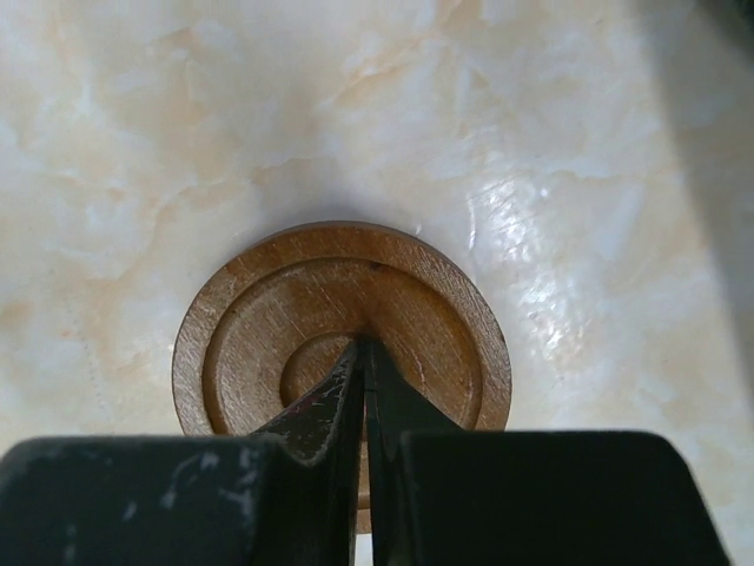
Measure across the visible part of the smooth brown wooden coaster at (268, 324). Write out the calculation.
Actual size ≈ 9.8 cm
Edges: (179, 331), (496, 324)
Size in the image = √((496 − 179)² + (331 − 324)²) = 317 px
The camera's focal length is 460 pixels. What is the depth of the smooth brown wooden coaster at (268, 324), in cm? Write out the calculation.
Distance from the camera = focal length × actual size ÷ size in the image = 460 × 9.8 ÷ 317 = 14.2 cm
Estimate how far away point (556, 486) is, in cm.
3.2
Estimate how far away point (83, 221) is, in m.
0.144
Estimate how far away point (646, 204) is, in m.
0.142
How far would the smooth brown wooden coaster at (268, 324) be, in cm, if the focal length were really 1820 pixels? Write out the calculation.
Distance from the camera = focal length × actual size ÷ size in the image = 1820 × 9.8 ÷ 317 = 56.3 cm
